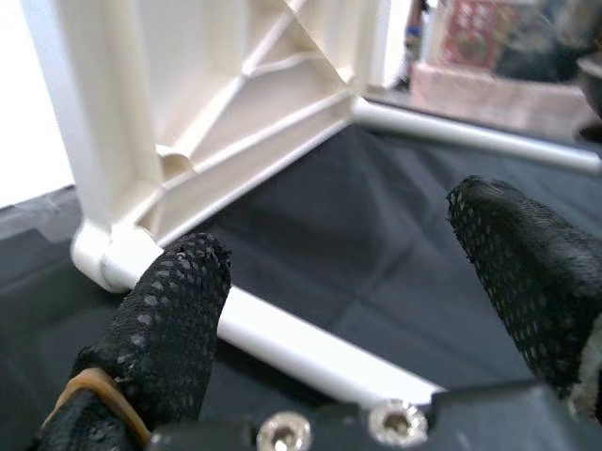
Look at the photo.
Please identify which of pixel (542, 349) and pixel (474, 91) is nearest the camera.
pixel (542, 349)

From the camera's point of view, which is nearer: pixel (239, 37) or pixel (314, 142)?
pixel (239, 37)

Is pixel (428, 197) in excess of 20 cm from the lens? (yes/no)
yes

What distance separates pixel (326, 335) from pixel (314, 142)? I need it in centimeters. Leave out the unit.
36

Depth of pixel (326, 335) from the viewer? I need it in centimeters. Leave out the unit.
22

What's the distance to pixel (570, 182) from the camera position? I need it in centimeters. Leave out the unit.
48

